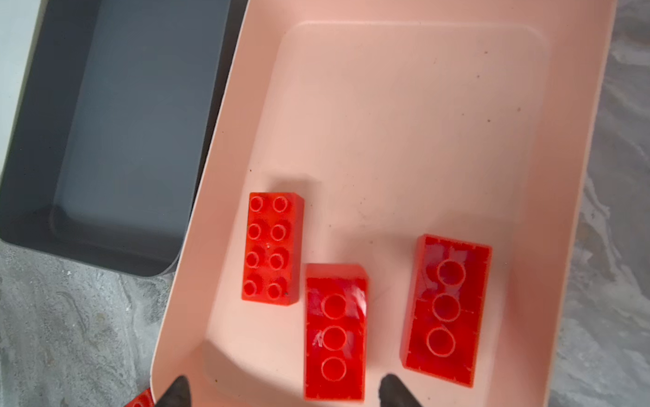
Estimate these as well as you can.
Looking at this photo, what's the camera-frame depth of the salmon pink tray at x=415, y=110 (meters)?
0.206 meters.
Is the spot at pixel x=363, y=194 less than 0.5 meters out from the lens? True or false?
True.
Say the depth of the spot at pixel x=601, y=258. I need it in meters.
0.178 meters.
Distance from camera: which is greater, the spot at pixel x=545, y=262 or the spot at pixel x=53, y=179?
The spot at pixel x=53, y=179.
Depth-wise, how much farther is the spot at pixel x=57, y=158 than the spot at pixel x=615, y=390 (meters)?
0.089 meters.
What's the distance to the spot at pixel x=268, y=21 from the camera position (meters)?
0.213 meters.
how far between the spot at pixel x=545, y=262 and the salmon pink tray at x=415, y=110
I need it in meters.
0.104 meters.
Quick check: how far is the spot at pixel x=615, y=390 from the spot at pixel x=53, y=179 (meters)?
0.408 meters.
